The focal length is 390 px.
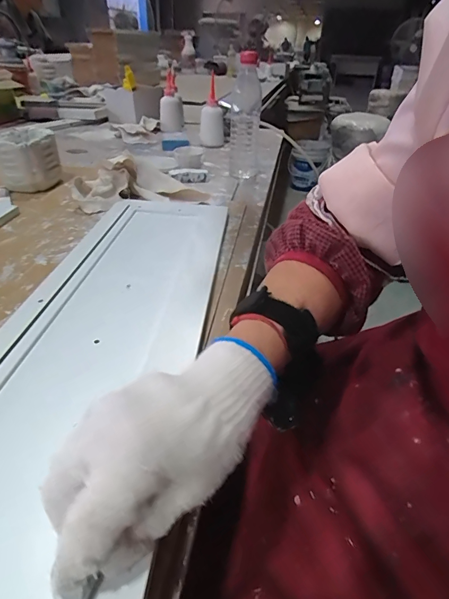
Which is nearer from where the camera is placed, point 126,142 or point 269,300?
point 269,300

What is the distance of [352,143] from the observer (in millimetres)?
2553

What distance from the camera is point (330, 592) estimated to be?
0.271 m

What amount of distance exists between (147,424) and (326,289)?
0.540 feet

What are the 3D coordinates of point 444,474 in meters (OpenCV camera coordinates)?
(0.141, 0.112, 0.250)

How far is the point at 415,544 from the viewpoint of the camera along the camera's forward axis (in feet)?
0.839

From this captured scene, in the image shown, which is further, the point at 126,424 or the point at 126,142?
the point at 126,142

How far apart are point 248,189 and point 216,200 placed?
12.2 cm

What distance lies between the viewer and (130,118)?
137.4 centimetres

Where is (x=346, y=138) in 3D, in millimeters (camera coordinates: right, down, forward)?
(789, -1035, 2525)

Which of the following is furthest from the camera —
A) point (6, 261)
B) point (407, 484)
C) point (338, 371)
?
point (6, 261)

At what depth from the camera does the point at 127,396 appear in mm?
201

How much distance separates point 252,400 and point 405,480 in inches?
5.30

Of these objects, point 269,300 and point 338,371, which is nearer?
point 269,300

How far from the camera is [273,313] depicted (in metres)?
0.268

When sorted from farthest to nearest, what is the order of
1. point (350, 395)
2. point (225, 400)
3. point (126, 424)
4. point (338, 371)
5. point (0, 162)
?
1. point (0, 162)
2. point (338, 371)
3. point (350, 395)
4. point (225, 400)
5. point (126, 424)

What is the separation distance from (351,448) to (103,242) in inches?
14.61

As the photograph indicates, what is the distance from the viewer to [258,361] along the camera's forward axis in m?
0.231

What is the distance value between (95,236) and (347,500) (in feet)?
1.375

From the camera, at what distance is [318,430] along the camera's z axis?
1.190 feet

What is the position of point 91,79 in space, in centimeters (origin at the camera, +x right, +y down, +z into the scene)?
(-62.4, -102.7, 183.2)

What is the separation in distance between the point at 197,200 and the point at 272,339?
17.97 inches

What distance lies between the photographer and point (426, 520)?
252mm
